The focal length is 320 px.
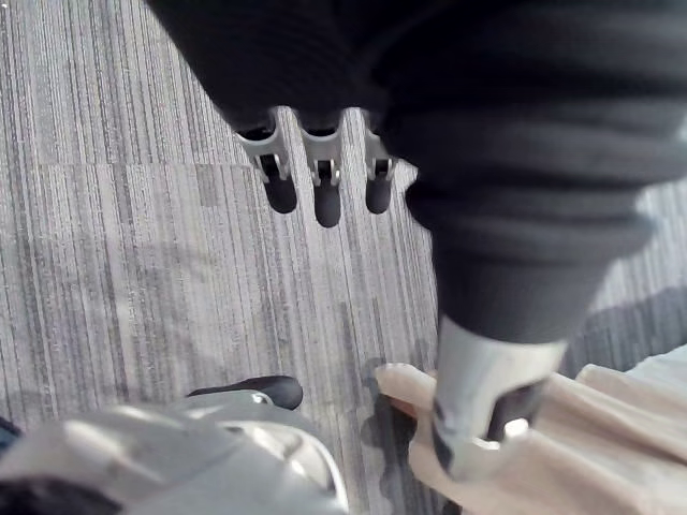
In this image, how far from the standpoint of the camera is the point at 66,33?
19.66 inches

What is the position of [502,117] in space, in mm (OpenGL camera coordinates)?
(23, 22, -49)

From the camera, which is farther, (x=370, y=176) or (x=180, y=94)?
(x=180, y=94)

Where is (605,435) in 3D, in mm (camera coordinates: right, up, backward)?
(269, -179, -345)

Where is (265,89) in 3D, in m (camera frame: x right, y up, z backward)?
(-0.021, 0.042, -0.077)

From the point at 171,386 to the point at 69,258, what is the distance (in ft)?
0.807

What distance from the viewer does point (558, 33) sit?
42mm

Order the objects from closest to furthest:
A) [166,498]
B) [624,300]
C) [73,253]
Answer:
[166,498]
[73,253]
[624,300]

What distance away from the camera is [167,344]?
0.524m

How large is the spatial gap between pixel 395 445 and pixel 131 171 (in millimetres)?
698

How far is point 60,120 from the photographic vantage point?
1.611 ft

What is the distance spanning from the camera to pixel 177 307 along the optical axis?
1.751ft

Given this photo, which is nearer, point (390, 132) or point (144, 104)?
point (390, 132)

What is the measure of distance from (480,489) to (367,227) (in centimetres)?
47.2

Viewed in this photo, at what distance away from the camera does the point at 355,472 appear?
2.066 feet

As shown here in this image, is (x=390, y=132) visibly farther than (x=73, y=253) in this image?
No

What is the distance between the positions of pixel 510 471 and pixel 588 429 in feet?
0.318

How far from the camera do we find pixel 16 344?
0.452 meters

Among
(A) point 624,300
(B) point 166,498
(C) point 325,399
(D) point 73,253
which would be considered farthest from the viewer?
(A) point 624,300

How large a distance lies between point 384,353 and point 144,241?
482mm

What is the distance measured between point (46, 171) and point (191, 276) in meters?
0.250

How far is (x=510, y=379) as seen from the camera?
69 millimetres

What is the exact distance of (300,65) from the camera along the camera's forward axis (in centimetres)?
6.8
